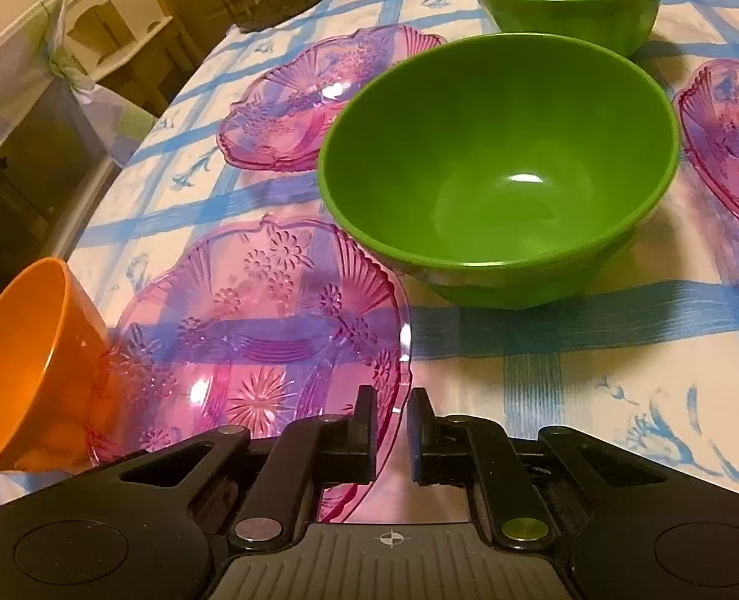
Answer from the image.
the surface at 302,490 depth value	0.07 m
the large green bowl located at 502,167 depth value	0.23 m
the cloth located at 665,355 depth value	0.16 m
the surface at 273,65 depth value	0.46 m
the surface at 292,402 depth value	0.22 m
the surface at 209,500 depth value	0.07 m
